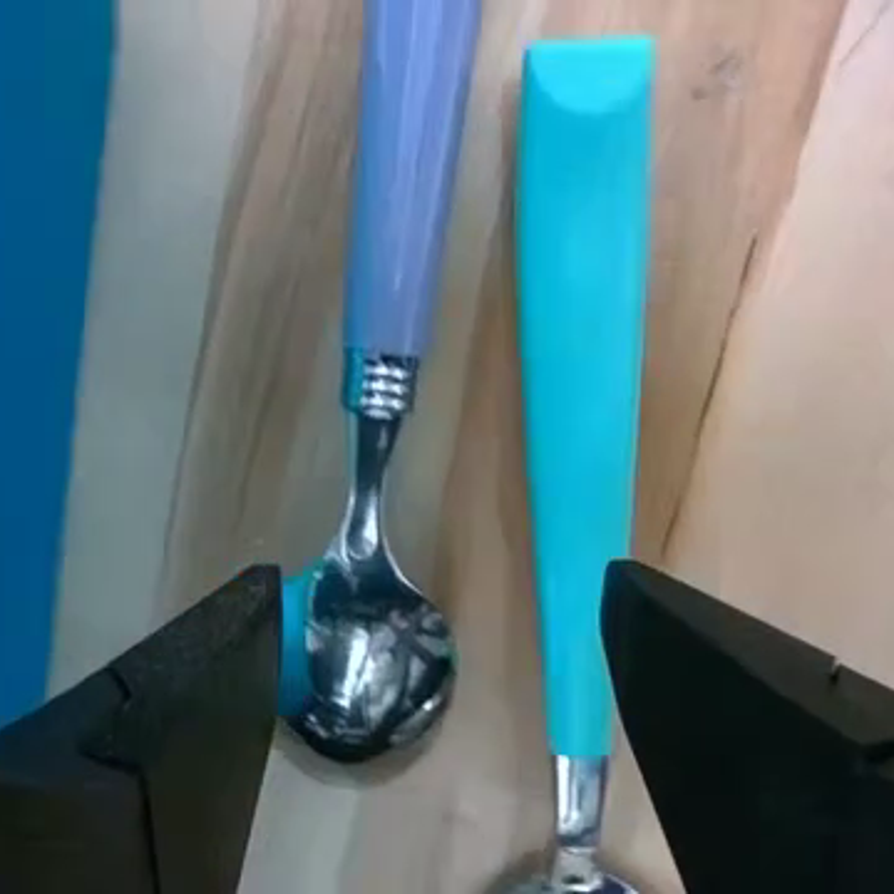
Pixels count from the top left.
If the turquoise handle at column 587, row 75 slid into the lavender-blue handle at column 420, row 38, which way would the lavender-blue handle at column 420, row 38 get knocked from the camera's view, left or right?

Left.

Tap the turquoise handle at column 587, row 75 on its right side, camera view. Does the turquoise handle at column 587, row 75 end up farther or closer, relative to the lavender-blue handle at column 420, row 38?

Closer.

